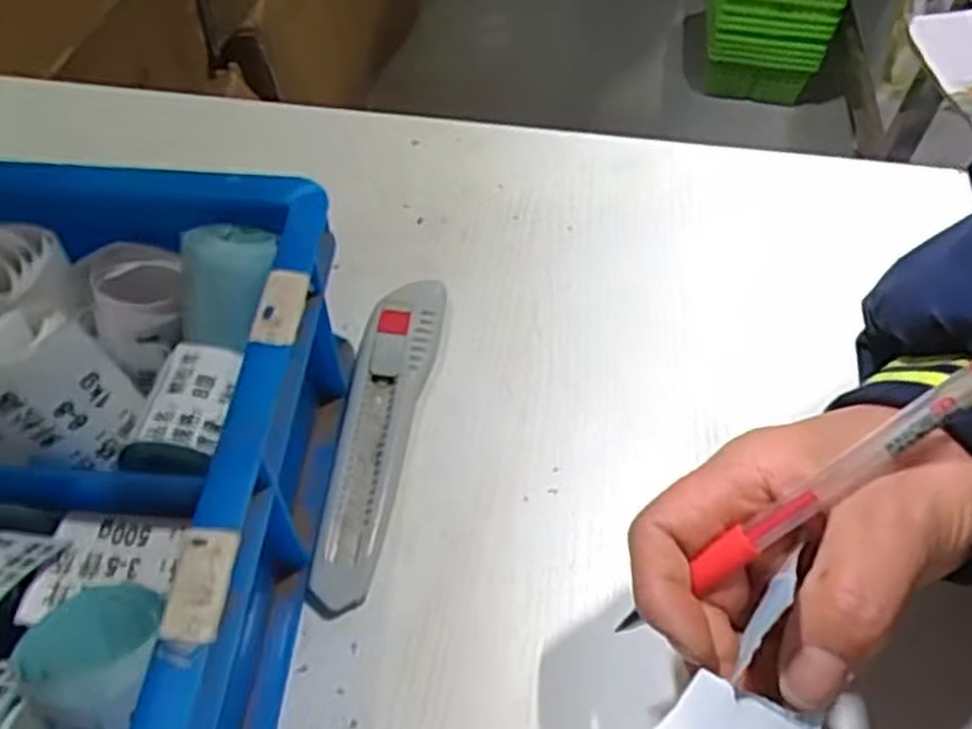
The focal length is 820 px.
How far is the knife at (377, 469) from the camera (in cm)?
35.3
